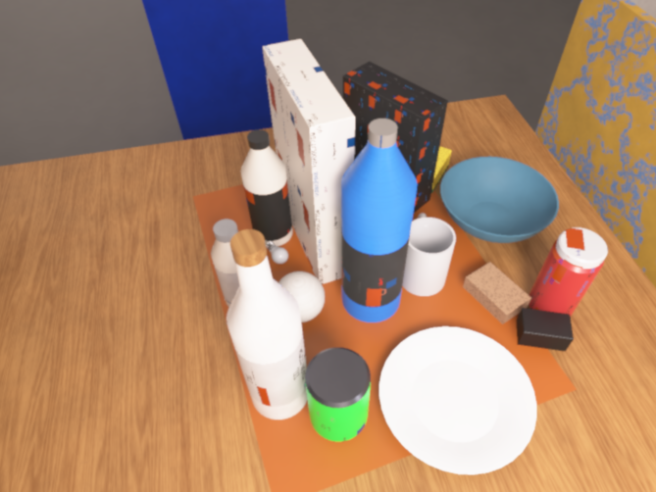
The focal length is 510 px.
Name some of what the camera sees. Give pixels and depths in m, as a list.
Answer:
- box (311, 150): 0.585 m
- jar (568, 270): 0.642 m
- can (337, 393): 0.552 m
- ball (305, 293): 0.692 m

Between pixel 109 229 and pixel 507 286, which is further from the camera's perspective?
pixel 109 229

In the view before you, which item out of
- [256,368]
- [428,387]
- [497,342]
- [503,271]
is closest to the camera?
[256,368]

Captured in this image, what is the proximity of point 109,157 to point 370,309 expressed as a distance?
61.9cm

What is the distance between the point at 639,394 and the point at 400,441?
32.9 cm

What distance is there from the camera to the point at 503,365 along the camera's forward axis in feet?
2.204

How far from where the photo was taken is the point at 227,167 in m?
0.971

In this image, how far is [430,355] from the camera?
69.1 centimetres

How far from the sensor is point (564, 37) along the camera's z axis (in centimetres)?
253.4

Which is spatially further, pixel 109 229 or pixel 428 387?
pixel 109 229

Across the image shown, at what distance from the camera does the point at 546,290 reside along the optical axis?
0.690m

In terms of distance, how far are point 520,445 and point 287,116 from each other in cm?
49.5

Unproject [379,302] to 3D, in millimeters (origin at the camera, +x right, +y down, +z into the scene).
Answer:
(72, 78, 699)

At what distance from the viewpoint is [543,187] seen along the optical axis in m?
0.845

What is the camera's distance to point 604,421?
2.076ft

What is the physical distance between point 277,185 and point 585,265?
42.9 centimetres

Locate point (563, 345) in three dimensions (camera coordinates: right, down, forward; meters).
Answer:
(0.323, 0.137, 0.687)

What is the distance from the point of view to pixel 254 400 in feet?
2.067
